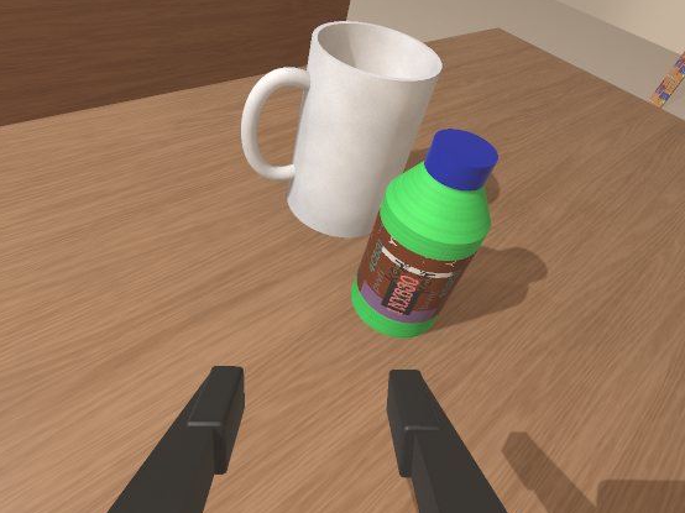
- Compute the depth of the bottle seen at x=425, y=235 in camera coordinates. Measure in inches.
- The depth is 8.3 inches.
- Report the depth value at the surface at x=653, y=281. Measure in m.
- It's roughly 0.353 meters from the lens.
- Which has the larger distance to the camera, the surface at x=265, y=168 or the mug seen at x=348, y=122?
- My answer is the surface at x=265, y=168.
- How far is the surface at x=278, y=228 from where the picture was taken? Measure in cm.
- The depth is 30.7 centimeters.
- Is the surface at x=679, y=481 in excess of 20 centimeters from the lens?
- yes
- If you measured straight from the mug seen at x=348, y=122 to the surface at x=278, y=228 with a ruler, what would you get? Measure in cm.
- It's about 9.0 centimeters.
